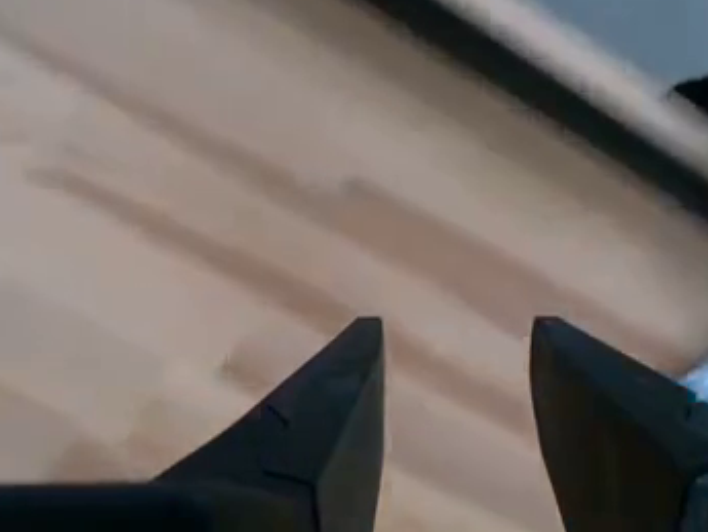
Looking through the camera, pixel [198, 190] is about 310 millimetres away.
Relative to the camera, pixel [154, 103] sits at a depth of 303 millimetres.
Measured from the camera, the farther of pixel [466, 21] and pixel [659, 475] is pixel [466, 21].
